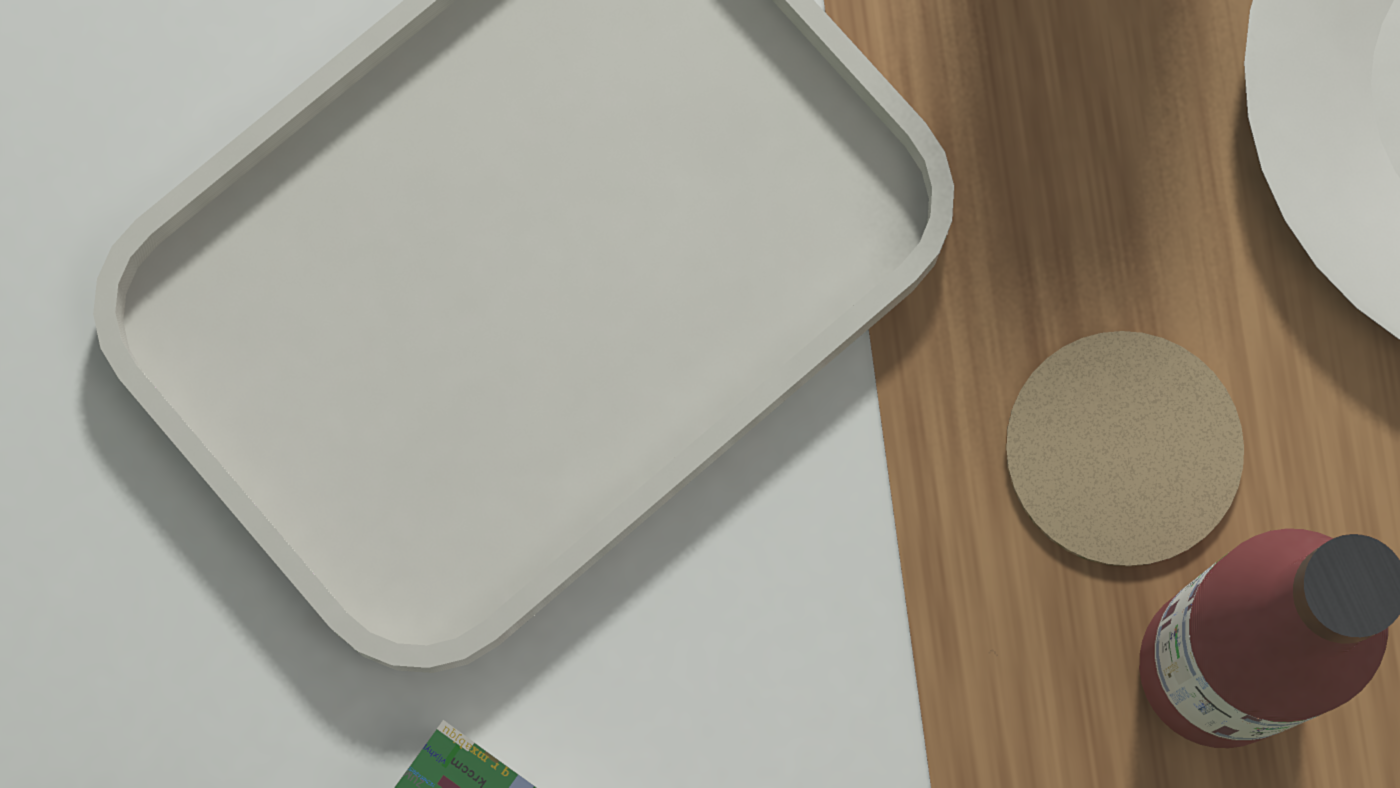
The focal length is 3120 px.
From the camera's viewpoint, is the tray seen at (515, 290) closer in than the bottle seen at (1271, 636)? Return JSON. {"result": false}
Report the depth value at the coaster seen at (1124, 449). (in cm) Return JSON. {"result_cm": 113.6}
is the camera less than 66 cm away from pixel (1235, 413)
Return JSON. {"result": false}
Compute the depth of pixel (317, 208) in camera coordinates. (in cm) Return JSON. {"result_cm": 115.3}
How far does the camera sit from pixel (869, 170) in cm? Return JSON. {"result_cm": 115.7}
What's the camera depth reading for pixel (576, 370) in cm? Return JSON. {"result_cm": 114.2}
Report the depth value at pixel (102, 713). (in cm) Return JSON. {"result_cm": 112.3}
